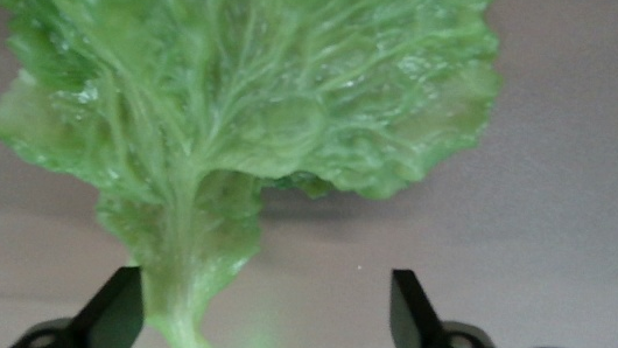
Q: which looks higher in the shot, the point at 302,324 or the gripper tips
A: The gripper tips are higher in the shot.
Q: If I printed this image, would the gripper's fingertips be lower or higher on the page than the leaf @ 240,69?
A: In the image, the gripper's fingertips appear lower than the leaf @ 240,69.
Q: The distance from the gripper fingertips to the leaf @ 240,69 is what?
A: 0.097 m from the fingertips.
